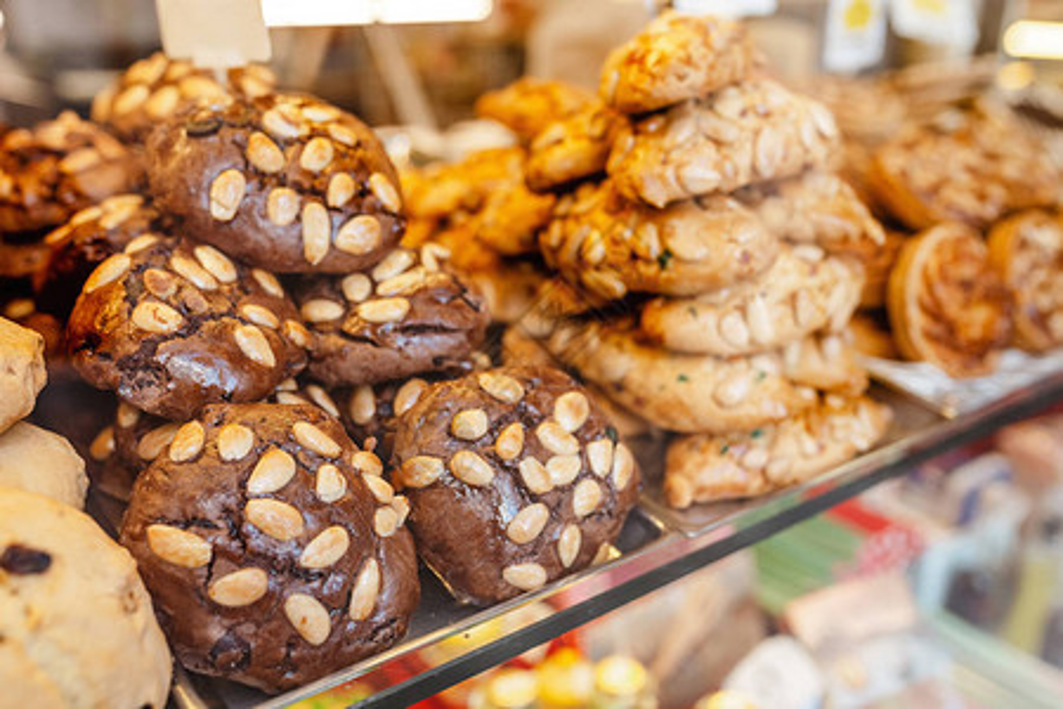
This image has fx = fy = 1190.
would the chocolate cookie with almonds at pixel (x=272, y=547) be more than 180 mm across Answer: No.
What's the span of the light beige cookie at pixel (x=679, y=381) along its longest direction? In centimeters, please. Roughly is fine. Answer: 11 cm.
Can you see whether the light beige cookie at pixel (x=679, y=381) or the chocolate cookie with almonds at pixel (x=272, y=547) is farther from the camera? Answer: The light beige cookie.
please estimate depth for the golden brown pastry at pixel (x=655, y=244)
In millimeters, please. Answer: 470 mm.
